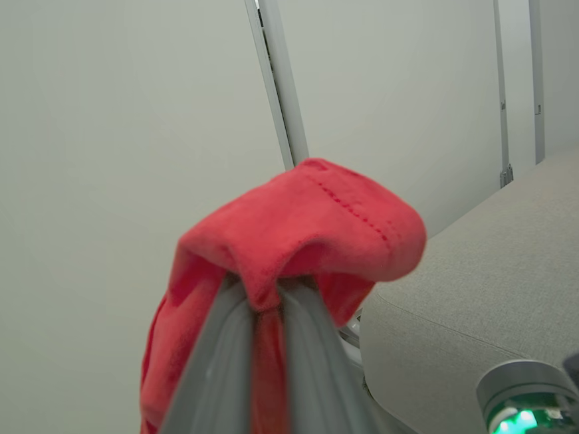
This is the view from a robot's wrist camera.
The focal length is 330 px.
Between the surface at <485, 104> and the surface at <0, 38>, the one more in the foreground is the surface at <0, 38>.
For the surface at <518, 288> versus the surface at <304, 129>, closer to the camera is the surface at <518, 288>.
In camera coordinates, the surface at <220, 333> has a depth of 66mm.
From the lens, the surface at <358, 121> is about 871mm away.
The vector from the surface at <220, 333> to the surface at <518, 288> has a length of 528mm.
